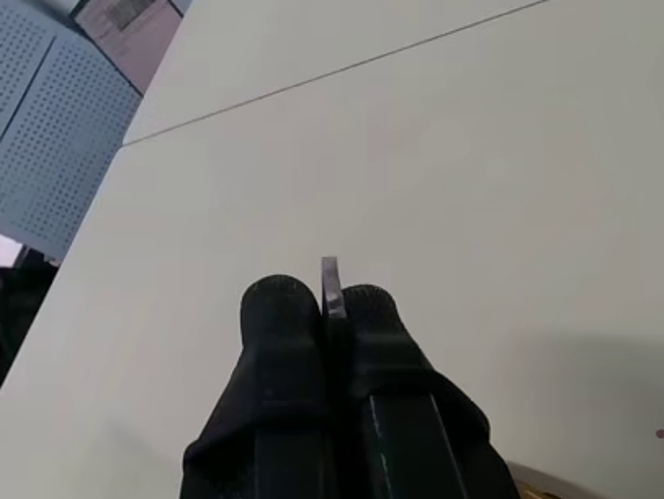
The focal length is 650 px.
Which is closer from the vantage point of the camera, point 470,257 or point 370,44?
point 470,257

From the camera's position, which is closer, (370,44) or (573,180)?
(573,180)

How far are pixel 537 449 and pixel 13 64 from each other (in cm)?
140.2

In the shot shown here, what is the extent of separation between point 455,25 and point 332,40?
0.100 meters

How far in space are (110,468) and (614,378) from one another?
256 mm

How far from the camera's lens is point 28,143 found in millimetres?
1305

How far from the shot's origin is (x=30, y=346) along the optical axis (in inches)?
22.61

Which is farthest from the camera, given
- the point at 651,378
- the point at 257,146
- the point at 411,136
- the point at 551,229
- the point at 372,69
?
the point at 257,146

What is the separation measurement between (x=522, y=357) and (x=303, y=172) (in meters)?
0.162

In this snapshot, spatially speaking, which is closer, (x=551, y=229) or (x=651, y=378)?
(x=651, y=378)

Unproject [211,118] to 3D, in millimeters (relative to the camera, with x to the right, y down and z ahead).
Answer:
(-84, -92, 445)

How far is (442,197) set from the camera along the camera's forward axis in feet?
0.692

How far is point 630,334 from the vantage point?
0.464 feet

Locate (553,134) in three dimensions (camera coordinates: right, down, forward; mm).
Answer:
(61, -32, 187)

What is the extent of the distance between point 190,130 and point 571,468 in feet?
1.293

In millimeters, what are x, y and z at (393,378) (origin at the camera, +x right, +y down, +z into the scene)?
(7, 14, 71)

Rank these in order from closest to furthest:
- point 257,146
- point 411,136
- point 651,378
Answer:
point 651,378 < point 411,136 < point 257,146

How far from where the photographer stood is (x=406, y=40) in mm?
277

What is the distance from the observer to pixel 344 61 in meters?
0.316

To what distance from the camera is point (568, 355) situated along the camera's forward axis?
5.89 inches

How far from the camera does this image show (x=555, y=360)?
0.151m

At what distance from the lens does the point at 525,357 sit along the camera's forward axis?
0.518 feet

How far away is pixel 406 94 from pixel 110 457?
228 mm
